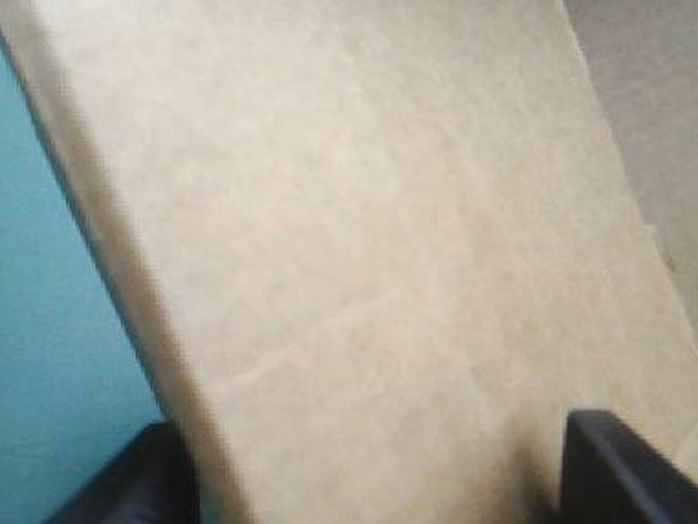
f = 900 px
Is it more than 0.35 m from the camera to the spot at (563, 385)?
no

